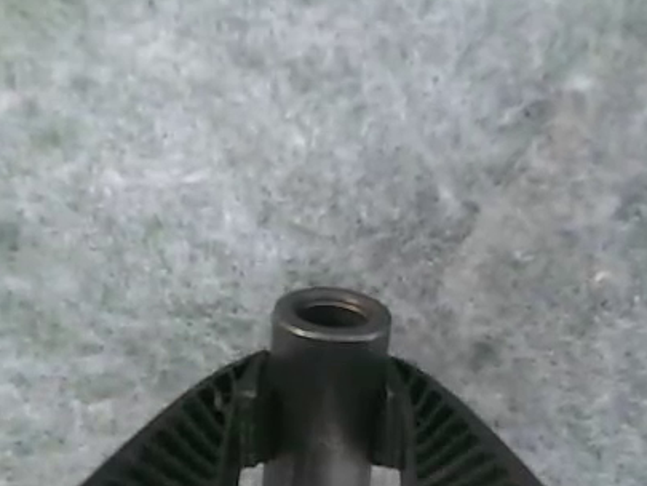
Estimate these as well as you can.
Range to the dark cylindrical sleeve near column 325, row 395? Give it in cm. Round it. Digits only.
11
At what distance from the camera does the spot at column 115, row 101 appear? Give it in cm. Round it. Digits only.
13
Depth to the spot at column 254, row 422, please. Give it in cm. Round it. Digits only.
11
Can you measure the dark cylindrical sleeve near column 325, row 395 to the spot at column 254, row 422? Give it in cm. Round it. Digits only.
1
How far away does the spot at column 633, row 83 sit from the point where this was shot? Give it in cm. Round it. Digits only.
12
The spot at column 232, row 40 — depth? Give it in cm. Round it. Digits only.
13
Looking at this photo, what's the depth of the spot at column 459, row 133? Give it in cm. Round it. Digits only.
13
